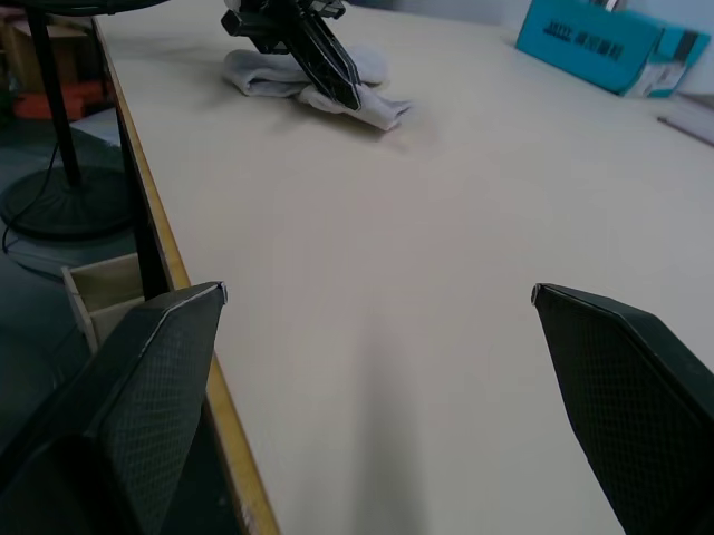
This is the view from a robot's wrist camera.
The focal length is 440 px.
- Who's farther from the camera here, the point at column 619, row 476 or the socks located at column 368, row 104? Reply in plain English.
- Comparing the point at column 619, row 476 with the socks located at column 368, row 104, the object at greater depth is the socks located at column 368, row 104.
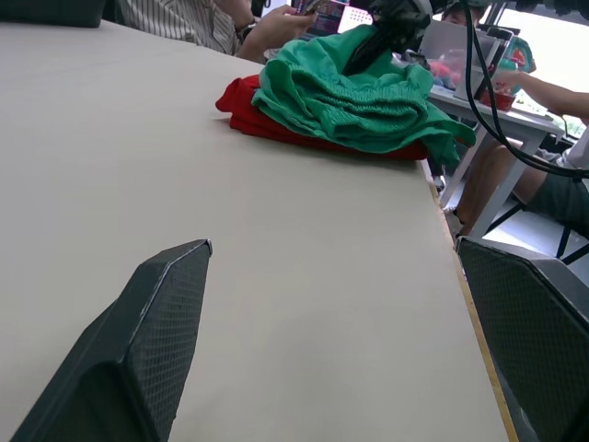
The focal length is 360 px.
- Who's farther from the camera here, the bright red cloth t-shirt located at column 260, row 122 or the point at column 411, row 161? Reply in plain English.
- Comparing the bright red cloth t-shirt located at column 260, row 122 with the point at column 411, row 161, the object at greater depth is the point at column 411, row 161.
